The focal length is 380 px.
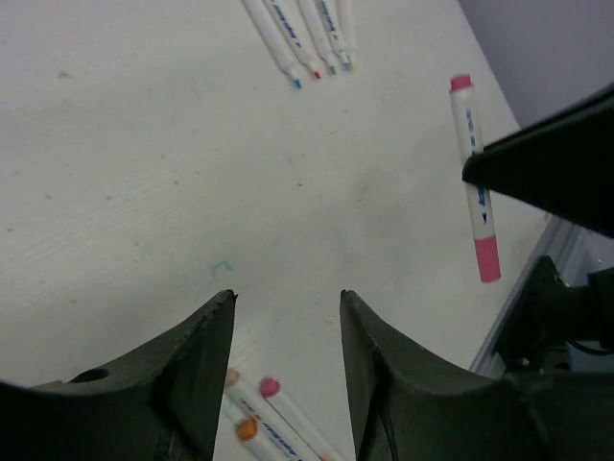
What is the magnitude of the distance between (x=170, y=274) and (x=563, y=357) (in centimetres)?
47.7

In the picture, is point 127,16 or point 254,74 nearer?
point 127,16

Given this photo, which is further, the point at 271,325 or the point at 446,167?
the point at 446,167

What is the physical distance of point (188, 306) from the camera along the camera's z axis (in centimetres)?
23.0

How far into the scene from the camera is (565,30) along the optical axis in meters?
0.55

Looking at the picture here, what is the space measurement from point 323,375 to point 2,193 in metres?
0.23

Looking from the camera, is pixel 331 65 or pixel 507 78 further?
pixel 507 78

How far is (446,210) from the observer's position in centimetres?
42.2

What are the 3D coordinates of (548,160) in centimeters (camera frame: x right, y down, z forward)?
(11.5, -3.5, 18.1)

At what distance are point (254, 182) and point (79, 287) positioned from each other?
13.3 cm

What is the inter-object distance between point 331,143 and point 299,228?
0.300 ft

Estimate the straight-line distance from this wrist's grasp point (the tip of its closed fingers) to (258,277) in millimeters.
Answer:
120

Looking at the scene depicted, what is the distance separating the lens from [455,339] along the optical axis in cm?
37.8

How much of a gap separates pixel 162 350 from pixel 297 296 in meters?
0.20

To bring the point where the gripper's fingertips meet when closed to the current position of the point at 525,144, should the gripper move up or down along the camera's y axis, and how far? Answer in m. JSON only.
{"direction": "up", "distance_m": 0.068}

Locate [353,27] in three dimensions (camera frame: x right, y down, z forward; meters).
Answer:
(0.043, -0.217, 0.392)

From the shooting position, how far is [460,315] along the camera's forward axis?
393 millimetres

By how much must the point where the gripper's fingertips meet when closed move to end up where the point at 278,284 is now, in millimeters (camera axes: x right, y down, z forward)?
(-17, 13, 124)

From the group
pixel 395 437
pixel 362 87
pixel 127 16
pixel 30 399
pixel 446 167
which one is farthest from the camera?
pixel 446 167

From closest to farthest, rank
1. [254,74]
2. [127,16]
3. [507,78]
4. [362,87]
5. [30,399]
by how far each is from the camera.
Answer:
[30,399] < [127,16] < [254,74] < [362,87] < [507,78]

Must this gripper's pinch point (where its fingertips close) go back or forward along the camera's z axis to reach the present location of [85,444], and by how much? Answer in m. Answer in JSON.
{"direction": "back", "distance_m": 0.099}

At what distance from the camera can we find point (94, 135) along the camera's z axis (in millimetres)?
220

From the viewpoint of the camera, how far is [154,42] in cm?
25.6

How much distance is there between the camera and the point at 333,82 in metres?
0.36

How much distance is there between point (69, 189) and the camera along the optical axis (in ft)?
0.68

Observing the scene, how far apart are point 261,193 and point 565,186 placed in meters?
0.19

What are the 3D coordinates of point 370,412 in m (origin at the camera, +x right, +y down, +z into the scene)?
(0.013, 0.040, 0.083)
